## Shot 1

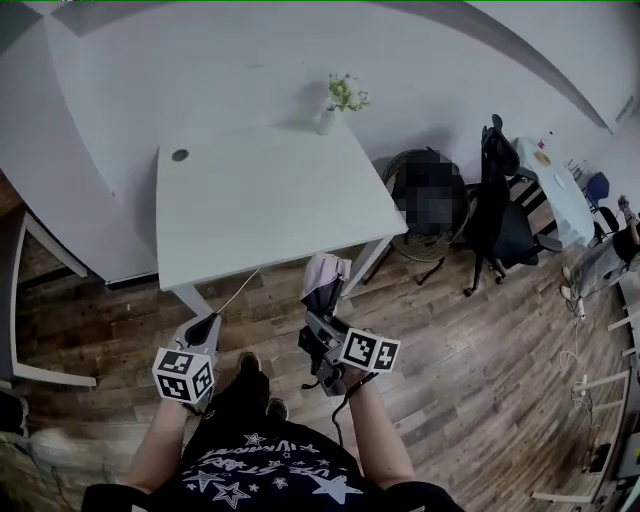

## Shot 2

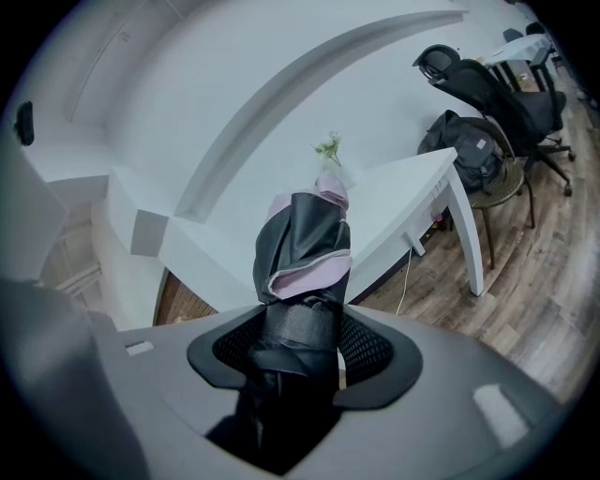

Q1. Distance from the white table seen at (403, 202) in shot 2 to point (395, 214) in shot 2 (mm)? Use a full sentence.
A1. The distance of point (395, 214) in shot 2 from the white table seen at (403, 202) in shot 2 is about 40 millimeters.

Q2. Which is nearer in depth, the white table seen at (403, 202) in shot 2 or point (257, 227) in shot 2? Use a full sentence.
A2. The white table seen at (403, 202) in shot 2 and point (257, 227) in shot 2 differ in depth, and the closer of them is the white table seen at (403, 202) in shot 2.

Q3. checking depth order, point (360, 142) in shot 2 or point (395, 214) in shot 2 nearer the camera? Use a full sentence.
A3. Depth-wise, of point (360, 142) in shot 2 and point (395, 214) in shot 2, the nearer is point (395, 214) in shot 2.

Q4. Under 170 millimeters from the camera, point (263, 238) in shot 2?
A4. yep

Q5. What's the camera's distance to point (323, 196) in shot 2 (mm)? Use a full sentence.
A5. The z-distance from the camera to point (323, 196) in shot 2 is 114 millimeters.

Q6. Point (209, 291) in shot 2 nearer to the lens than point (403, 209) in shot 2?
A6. nope

